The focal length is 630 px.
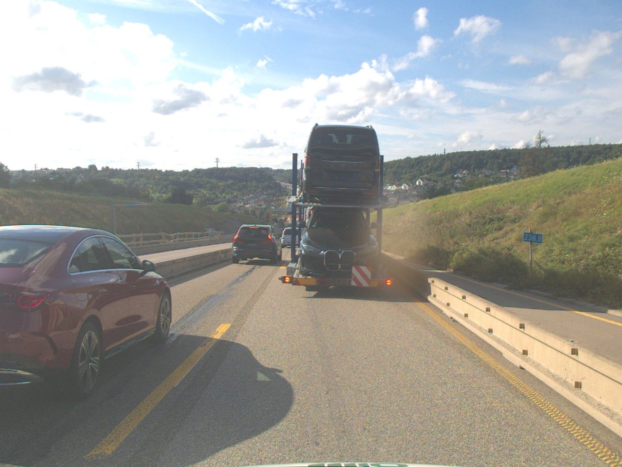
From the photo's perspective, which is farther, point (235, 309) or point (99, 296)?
point (235, 309)

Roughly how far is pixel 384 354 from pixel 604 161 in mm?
43507

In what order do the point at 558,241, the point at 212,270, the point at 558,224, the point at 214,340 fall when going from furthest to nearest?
the point at 558,224, the point at 558,241, the point at 212,270, the point at 214,340

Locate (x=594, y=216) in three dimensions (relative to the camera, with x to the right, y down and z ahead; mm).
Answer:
(11199, -623, 24541)

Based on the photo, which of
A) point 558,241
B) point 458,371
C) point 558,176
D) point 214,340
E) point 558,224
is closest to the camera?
point 458,371

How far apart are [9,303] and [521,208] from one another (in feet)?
130

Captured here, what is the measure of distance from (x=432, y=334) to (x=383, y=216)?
834 centimetres

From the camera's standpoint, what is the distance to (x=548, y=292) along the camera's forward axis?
48.6 ft

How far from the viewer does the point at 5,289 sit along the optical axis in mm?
4428

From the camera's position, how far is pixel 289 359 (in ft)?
24.2

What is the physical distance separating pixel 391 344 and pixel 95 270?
3.99 m

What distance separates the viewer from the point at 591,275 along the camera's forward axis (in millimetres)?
14253

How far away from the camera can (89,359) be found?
551 cm

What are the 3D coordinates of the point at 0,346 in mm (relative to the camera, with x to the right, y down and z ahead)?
(-2072, 718, 4240)

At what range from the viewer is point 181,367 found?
22.5 feet

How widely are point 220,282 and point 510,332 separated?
10.9 metres

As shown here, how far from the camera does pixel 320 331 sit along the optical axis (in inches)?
368

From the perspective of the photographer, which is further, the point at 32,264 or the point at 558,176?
the point at 558,176

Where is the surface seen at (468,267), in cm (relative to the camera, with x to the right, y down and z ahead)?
(536, 112, 2126)

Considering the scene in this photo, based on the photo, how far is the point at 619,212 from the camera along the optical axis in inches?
905

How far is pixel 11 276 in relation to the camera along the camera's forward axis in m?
4.65

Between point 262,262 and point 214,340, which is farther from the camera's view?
point 262,262

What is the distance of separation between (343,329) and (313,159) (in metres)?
5.70
